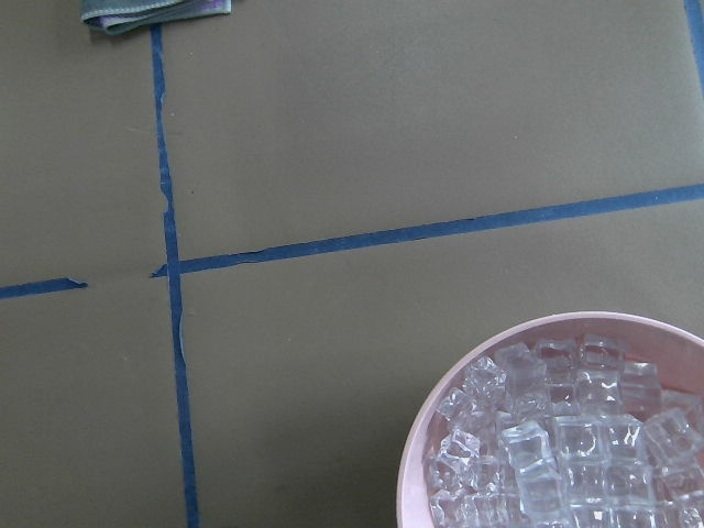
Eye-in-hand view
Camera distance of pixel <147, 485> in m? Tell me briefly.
0.388 m or so.

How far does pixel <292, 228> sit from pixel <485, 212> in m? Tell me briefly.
It comes to 0.145 m.

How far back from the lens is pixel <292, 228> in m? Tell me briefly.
Depth: 0.391 m.

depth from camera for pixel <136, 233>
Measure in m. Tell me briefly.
The camera is 0.409 m from pixel <136, 233>.

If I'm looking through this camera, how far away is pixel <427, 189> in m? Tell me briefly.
About 0.378 m from the camera.

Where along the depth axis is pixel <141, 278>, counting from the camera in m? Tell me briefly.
The camera is 0.405 m from pixel <141, 278>.

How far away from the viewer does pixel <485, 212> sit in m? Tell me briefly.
Somewhere near 0.370 m.

